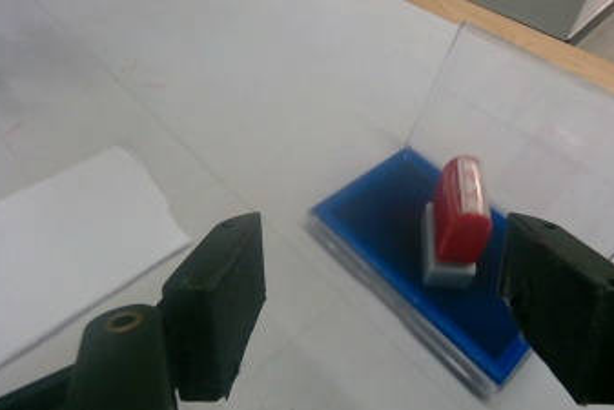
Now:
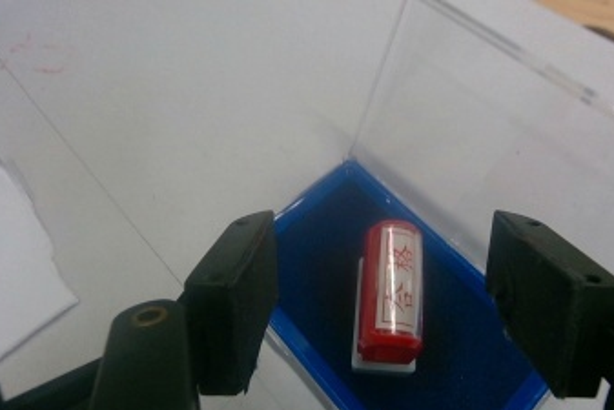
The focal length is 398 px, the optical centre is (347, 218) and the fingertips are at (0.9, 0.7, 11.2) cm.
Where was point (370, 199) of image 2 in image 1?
[424, 176]
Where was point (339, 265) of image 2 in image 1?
[403, 217]
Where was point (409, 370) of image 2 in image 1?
[471, 273]
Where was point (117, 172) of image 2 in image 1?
[216, 155]
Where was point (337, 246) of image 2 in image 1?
[400, 205]
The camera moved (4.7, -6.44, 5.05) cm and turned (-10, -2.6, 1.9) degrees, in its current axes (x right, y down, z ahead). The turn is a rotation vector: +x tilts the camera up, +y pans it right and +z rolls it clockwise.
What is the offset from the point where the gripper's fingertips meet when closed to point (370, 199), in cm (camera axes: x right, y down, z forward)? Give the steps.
Match in image 1: (424, 176)
Lens distortion: small
Without the rotation = (424, 176) rotated by (10, 2.6, -1.9) degrees = (443, 100)
Parallax in y = 100 - 199 = -99 px
Pixels from centre = 100 - 218 = -118 px
Depth = (focal length × move down - pixels from centre × move ahead) / parallax = (398 × (-6.44) - (-118) × 5.05) / (-99) = (-2563.12 - (-595.9)) / (-99) = -1967.22 / (-99) = 19.9 cm
Right of the camera = (x - centre x) × depth / focal length = (370 - 347) × 19.9 / 398 = 1.1 cm
Down from the camera = (y - centre y) × depth / focal length = (199 - 218) × 19.9 / 398 = -0.9 cm
Offset = (right, down, depth) - fingertips = (1.1, -0.9, 19.9) - (0.9, 0.7, 11.2) = (0.2, -1.6, 8.7) cm
Is that point where the fingertips would close? no
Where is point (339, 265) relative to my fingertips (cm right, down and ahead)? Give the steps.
Match in image 1: (403, 217)
Lens distortion: small
Without the rotation = (403, 217) rotated by (10, 2.6, -1.9) degrees = (421, 144)
Parallax in y = 144 - 265 = -121 px
Pixels from centre = 144 - 218 = -74 px
Depth = (focal length × move down - pixels from centre × move ahead) / parallax = (398 × (-6.44) - (-74) × 5.05) / (-121) = (-2563.12 - (-373.7)) / (-121) = -2189.42 / (-121) = 18.1 cm
Right of the camera = (x - centre x) × depth / focal length = (339 - 347) × 18.1 / 398 = -0.4 cm
Down from the camera = (y - centre y) × depth / focal length = (265 - 218) × 18.1 / 398 = 2.1 cm
Offset = (right, down, depth) - fingertips = (-0.4, 2.1, 18.1) - (0.9, 0.7, 11.2) = (-1.3, 1.4, 6.9) cm
Is that point where the fingertips would close? no
